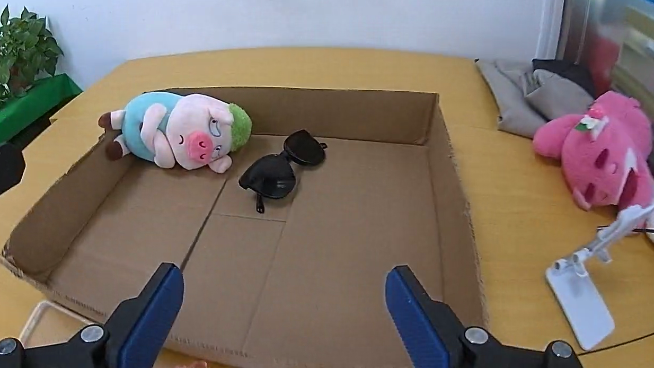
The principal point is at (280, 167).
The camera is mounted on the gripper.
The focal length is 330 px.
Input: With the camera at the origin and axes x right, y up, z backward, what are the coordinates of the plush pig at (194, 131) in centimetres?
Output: (-11.0, 5.9, -38.9)
